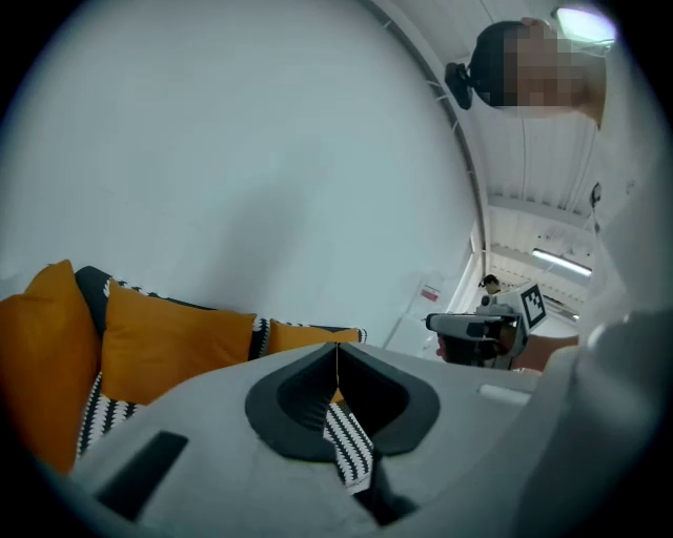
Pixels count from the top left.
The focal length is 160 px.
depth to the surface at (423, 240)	1212mm
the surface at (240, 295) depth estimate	585mm
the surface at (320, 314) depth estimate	846mm
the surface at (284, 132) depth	488mm
